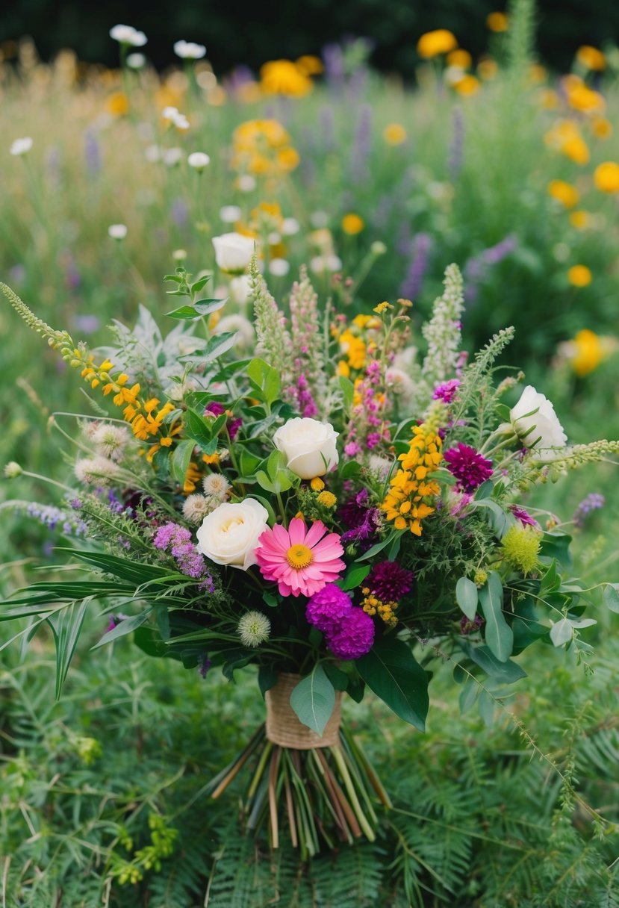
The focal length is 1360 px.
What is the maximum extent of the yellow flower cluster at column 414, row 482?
8.7 centimetres
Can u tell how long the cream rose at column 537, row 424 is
6.2 centimetres
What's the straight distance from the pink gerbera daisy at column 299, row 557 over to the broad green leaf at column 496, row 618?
17.3 centimetres
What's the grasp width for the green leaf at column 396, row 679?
4.7 centimetres
